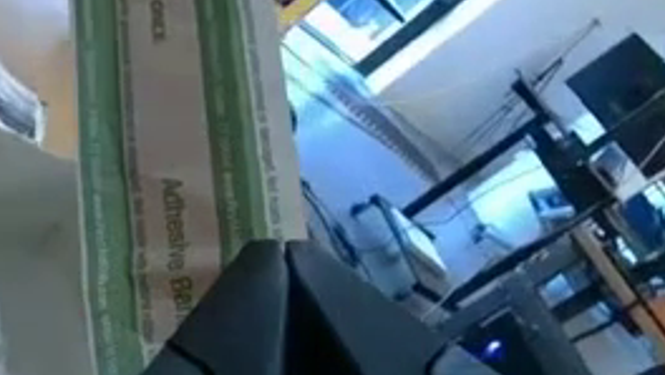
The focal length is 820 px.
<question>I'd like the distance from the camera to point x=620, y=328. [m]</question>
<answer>3.39</answer>
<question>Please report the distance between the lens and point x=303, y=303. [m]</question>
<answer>0.09</answer>
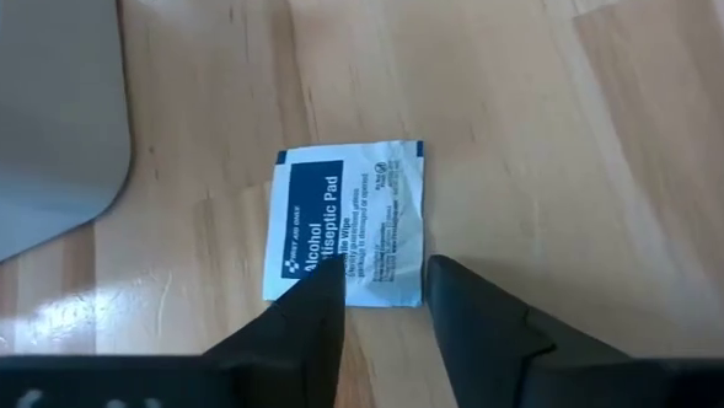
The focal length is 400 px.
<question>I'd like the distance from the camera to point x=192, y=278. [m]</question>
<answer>0.13</answer>
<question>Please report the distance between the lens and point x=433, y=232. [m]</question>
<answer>0.11</answer>
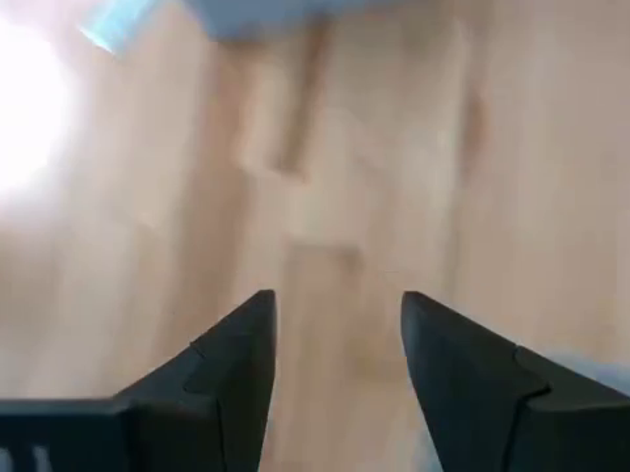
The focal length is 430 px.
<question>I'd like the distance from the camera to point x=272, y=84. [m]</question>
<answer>0.27</answer>
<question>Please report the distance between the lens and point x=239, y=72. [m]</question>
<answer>0.28</answer>
